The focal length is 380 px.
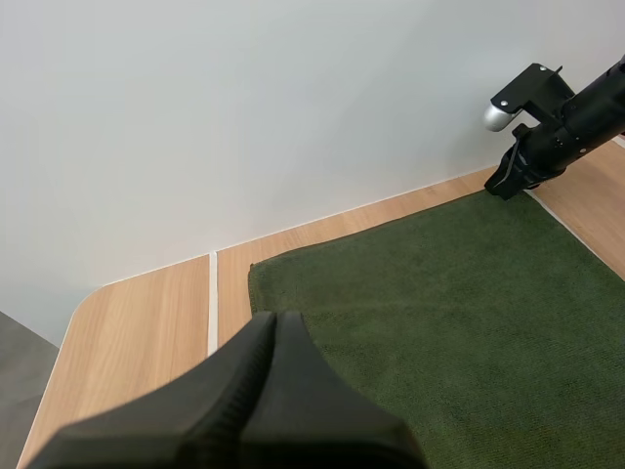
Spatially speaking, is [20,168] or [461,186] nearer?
[20,168]

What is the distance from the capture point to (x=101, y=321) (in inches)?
20.72

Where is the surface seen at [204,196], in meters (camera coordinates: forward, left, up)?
(0.501, 0.151, 0.046)

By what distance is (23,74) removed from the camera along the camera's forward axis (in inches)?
14.21

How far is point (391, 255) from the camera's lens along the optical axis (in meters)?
0.482

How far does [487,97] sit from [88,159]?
19.22 inches

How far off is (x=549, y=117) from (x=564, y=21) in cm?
12.9

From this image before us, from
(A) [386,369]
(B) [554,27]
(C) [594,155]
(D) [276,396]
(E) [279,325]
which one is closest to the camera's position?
(D) [276,396]

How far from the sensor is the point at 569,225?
0.451 metres

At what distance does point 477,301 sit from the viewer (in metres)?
0.409

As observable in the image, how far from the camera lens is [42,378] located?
1372mm

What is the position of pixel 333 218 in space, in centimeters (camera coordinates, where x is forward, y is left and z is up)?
(56.1, -2.1, 2.0)

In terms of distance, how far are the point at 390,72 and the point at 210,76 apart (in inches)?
7.81

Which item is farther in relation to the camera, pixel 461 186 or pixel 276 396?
pixel 461 186

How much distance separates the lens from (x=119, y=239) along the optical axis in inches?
20.63

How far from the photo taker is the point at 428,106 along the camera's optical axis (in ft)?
1.538

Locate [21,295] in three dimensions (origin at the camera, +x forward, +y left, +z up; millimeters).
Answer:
(560, 443, -95)

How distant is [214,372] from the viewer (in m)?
0.076

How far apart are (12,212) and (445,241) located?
0.538m

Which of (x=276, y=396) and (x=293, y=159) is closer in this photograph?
(x=276, y=396)

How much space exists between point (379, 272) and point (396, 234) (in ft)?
0.218

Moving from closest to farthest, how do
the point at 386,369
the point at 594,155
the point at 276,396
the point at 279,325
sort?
the point at 276,396
the point at 279,325
the point at 386,369
the point at 594,155

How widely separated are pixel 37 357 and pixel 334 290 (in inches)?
60.35
